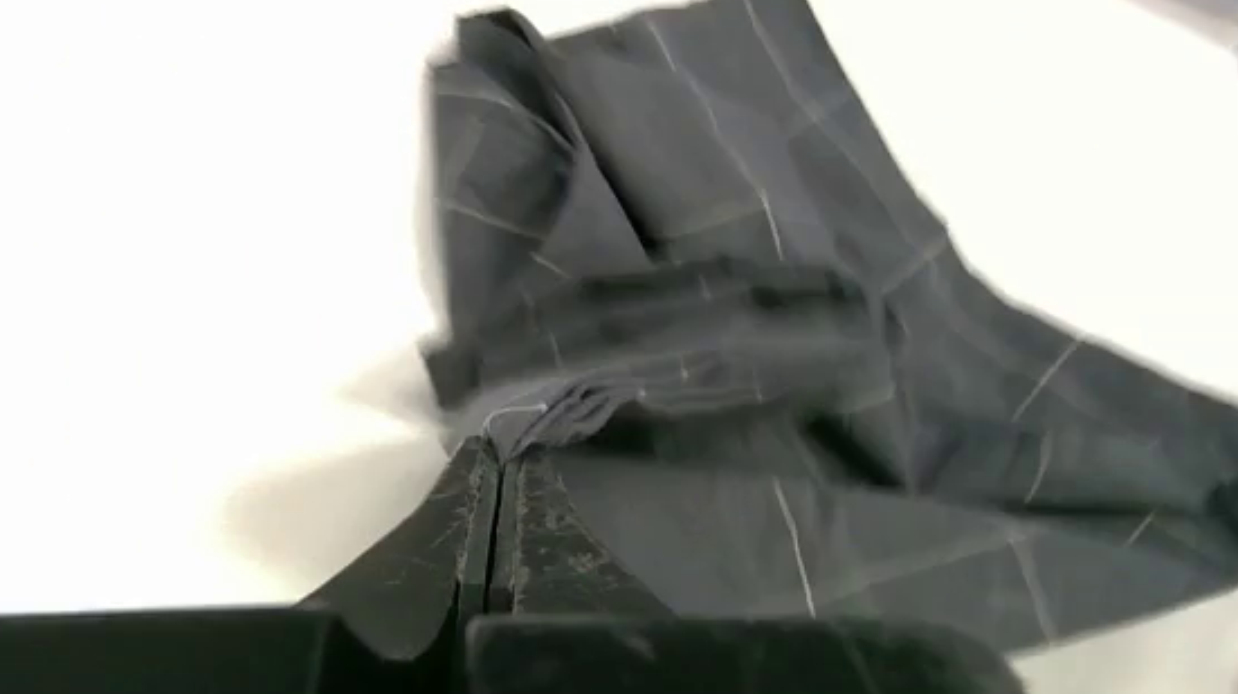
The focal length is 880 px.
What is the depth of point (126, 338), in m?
0.267
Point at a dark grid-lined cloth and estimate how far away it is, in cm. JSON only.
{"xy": [724, 340], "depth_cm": 30.7}
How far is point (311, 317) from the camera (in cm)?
29.4
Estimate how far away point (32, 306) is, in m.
0.258
